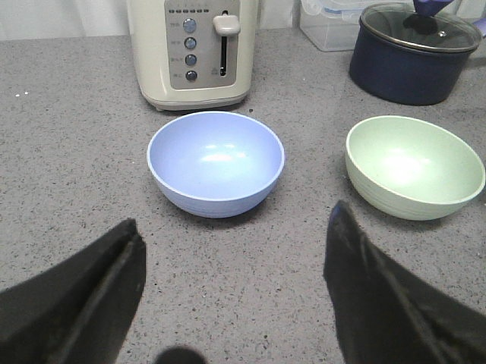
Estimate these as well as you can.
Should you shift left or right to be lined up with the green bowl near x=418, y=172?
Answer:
In this image, the green bowl sits on the gripper's right.
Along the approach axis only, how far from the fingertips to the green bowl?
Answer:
The forward distance from the fingertips along the approach axis to the green bowl is 298 millimetres.
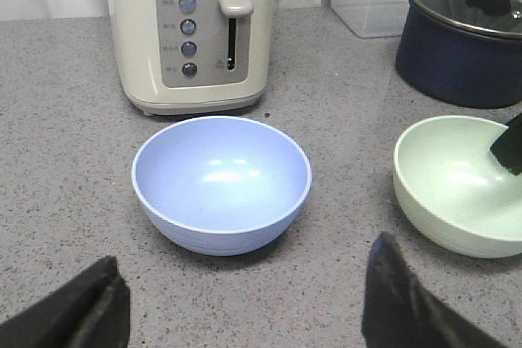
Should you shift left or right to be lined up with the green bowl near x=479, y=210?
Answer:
In this image, the green bowl sits on the gripper's right.
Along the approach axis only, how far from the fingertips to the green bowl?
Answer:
The forward distance from the fingertips along the approach axis to the green bowl is 284 millimetres.
